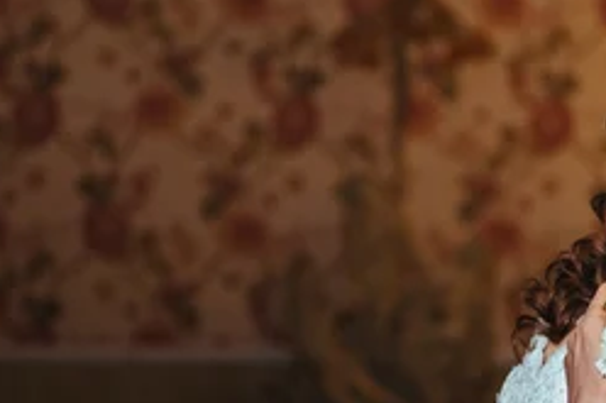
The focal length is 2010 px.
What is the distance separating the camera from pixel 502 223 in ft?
20.7

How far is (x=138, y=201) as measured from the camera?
6.32 metres

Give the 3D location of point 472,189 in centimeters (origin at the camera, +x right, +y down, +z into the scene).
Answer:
(53, -4, 630)

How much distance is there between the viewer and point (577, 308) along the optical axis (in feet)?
7.15

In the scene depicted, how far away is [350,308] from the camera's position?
20.1 ft

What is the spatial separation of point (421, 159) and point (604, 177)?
0.58m

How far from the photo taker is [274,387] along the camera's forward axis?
6.30m

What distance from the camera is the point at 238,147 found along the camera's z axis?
20.7 feet

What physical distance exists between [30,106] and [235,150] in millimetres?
652

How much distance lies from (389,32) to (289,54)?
0.32m

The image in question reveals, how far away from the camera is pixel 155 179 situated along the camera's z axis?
6325 millimetres

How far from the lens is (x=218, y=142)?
6323 mm

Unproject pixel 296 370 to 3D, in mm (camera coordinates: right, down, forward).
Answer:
(-19, 515, 6140)

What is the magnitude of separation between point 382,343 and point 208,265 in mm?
633

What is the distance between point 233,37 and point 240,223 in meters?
0.58

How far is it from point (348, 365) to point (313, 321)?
0.19 m

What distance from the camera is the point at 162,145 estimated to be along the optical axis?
6.33 m

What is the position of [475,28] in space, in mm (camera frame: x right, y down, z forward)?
(540, -543, 6317)
